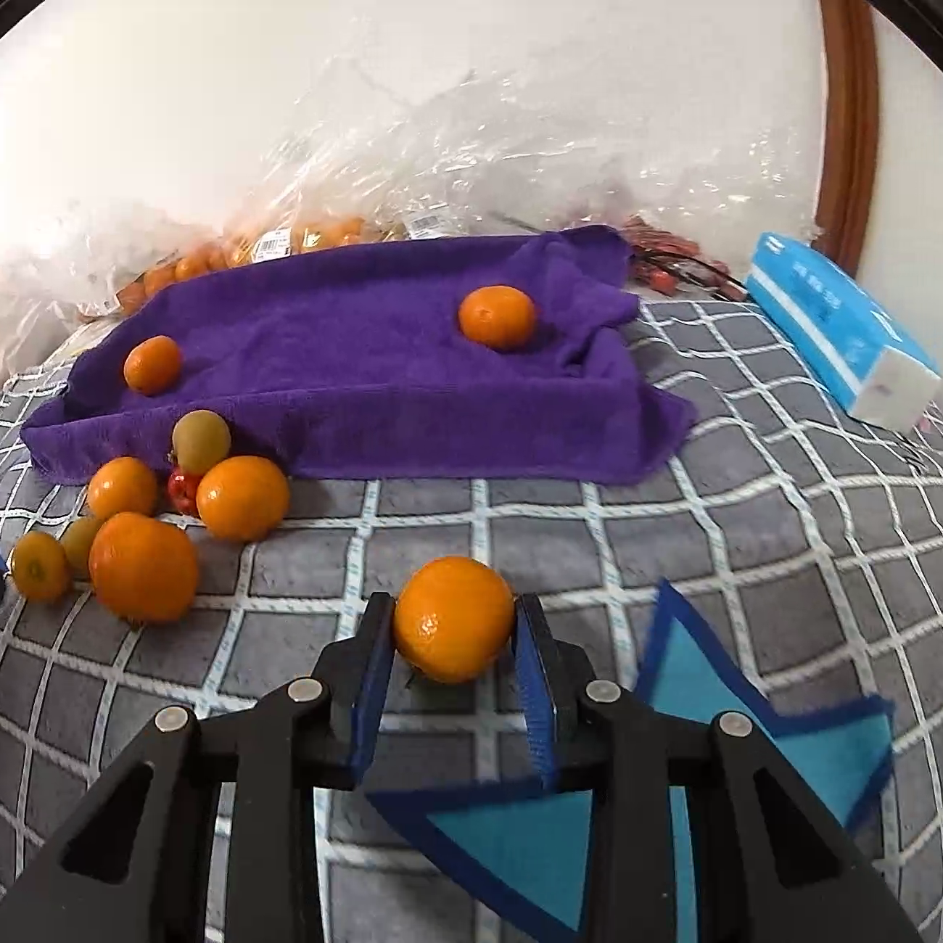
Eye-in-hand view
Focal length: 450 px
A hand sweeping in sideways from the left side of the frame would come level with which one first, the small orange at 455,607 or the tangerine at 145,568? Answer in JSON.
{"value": "the tangerine"}

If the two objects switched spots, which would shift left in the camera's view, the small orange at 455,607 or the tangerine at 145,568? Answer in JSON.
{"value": "the small orange"}

